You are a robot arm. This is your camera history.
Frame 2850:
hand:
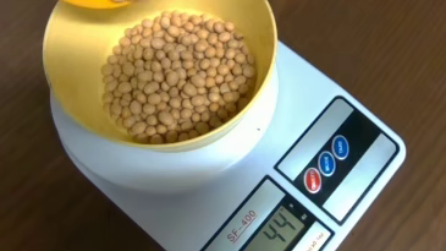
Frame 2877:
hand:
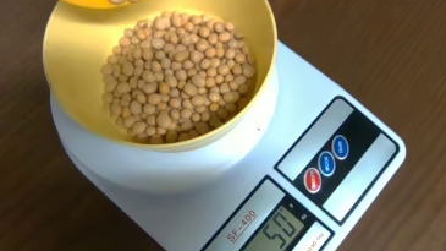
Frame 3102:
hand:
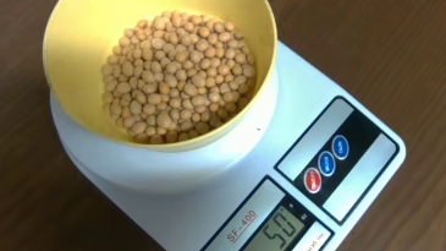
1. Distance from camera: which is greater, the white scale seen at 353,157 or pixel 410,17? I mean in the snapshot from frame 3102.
pixel 410,17
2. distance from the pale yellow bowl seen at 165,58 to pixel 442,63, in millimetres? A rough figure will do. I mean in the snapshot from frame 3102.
205
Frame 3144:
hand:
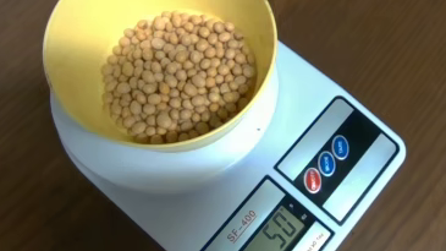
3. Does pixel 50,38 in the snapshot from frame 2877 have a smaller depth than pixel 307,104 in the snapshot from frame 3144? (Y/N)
Y
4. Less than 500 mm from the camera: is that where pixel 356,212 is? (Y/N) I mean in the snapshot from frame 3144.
Y
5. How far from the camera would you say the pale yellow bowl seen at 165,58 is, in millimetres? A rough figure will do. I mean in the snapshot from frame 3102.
248
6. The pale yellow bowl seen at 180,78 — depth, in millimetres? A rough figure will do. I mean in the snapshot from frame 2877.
240
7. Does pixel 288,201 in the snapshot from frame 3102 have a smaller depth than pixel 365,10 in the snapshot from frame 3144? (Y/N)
Y
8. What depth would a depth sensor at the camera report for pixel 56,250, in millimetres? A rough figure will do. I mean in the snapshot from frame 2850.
262
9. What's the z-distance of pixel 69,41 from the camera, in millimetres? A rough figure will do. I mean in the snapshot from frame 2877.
230
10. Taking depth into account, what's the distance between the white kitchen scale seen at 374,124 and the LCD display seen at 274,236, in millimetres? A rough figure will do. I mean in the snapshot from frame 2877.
100
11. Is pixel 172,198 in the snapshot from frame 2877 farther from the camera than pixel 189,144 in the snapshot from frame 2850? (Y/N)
Y
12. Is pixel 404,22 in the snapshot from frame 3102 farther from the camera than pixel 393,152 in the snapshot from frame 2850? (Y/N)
Y
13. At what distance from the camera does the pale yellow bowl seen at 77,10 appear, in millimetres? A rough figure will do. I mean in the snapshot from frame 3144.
234
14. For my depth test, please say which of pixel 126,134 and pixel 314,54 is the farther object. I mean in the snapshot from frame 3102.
pixel 314,54
